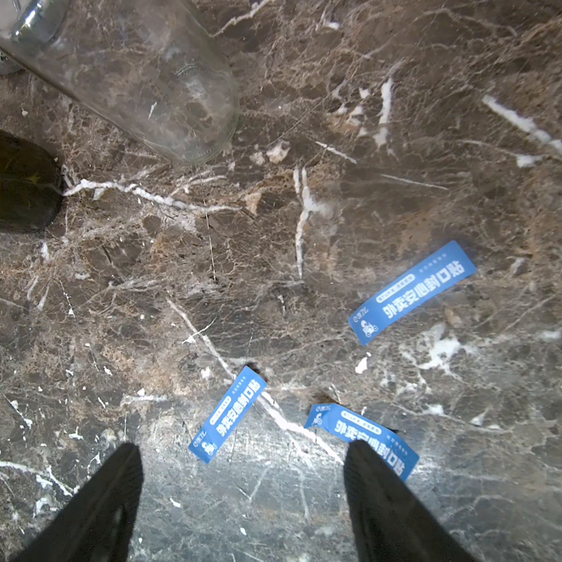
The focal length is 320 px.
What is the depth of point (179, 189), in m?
0.245
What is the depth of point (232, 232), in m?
0.232
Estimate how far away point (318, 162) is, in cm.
21.3
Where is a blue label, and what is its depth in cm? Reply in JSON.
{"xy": [446, 268], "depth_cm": 18.4}
